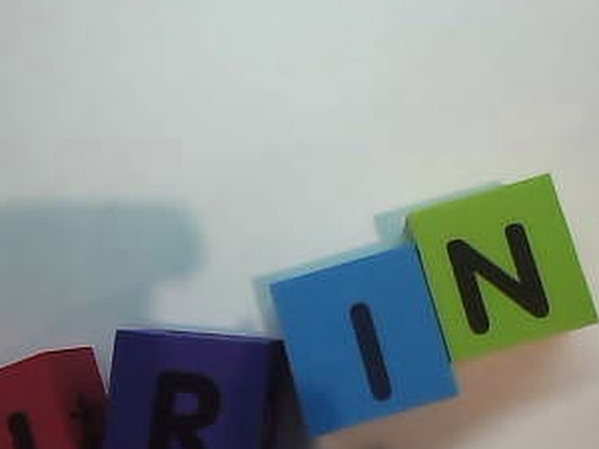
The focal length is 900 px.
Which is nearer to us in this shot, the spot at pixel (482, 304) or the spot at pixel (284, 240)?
spot at pixel (482, 304)
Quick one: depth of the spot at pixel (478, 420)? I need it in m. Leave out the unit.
0.336
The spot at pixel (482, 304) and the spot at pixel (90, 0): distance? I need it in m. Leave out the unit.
0.202
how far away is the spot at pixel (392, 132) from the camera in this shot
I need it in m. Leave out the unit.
0.351
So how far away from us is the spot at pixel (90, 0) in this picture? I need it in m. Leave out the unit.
0.369
